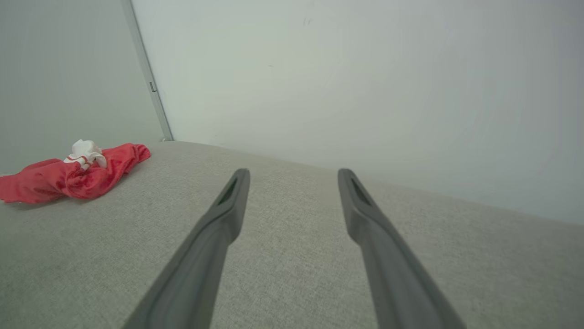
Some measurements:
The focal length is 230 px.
Ranking the spot at pixel (509, 230) and the spot at pixel (170, 174) by depth, the farther comes out as the spot at pixel (170, 174).
From the camera's viewpoint, the farther of the garment at (73, 176) and the spot at pixel (169, 252) is the garment at (73, 176).
Looking through the camera, the spot at pixel (538, 189) is about 15.2 in away.
Looking at the spot at pixel (165, 276) and the spot at pixel (513, 37), what sits nearer the lens is the spot at pixel (165, 276).
